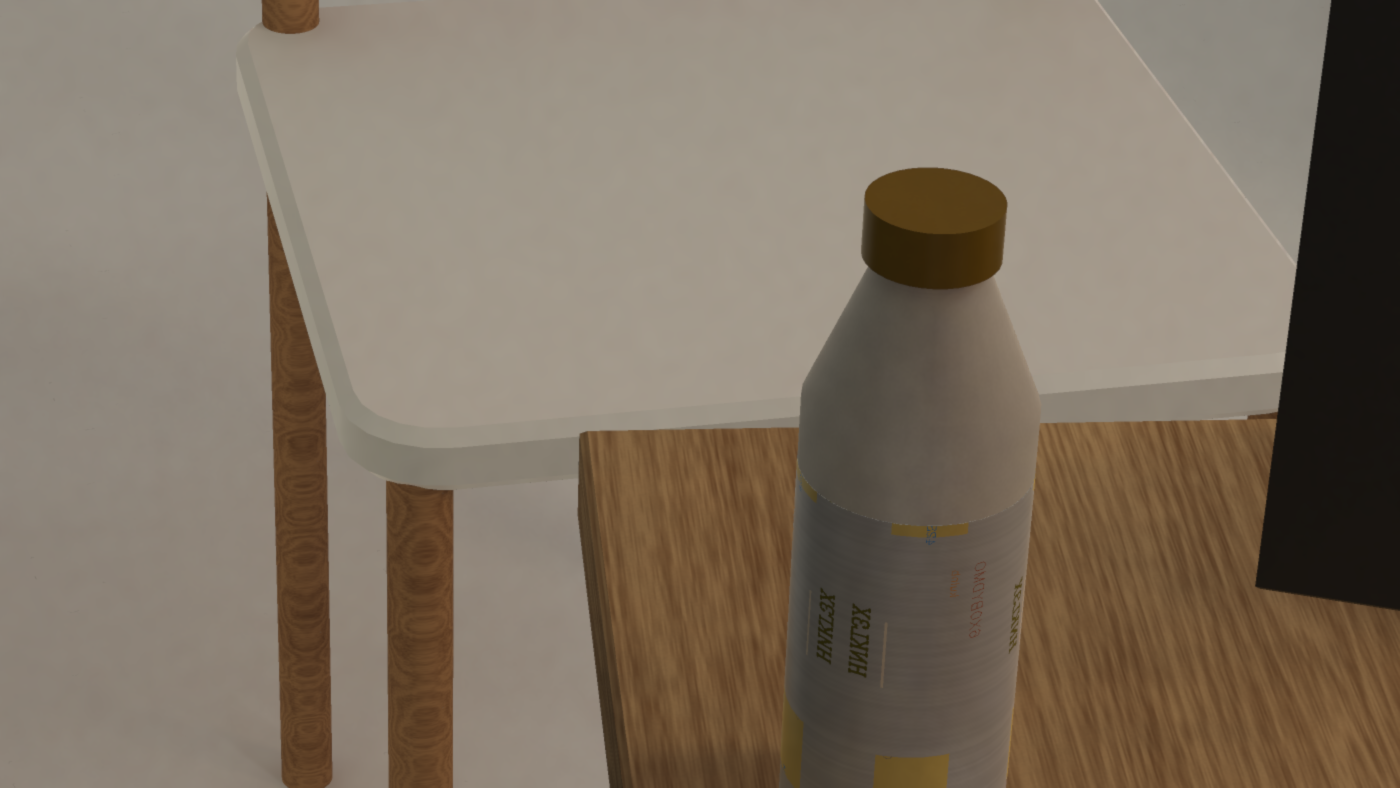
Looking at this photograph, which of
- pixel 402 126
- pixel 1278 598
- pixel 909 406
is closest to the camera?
pixel 909 406

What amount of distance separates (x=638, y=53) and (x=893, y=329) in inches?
42.66

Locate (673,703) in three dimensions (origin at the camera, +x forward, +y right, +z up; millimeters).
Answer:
(918, -6, -74)

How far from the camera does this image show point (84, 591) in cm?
227.5

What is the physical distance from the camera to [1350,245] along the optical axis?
739 millimetres

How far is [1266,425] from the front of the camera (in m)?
1.039

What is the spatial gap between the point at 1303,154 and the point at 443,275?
1285 mm

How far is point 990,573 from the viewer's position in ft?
2.709

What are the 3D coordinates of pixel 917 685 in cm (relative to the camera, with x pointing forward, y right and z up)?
(83.4, 4.7, -6.3)

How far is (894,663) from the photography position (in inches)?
32.73

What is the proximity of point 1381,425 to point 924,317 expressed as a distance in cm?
10.0

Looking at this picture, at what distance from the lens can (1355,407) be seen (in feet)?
2.482

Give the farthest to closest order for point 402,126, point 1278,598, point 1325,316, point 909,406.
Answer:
1. point 402,126
2. point 1278,598
3. point 909,406
4. point 1325,316

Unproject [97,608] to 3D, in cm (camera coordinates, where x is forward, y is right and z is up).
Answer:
(226.1, -35.5, -12.6)

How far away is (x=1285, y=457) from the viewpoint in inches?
30.15

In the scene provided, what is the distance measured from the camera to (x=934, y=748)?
33.21 inches

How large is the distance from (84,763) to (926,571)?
1.377 m

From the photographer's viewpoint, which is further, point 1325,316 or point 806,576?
point 806,576

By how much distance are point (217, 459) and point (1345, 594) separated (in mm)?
1687

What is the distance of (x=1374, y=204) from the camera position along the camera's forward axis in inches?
28.89

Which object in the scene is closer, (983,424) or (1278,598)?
(983,424)

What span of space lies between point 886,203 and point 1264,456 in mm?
257

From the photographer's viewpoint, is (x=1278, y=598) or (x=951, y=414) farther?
(x=1278, y=598)
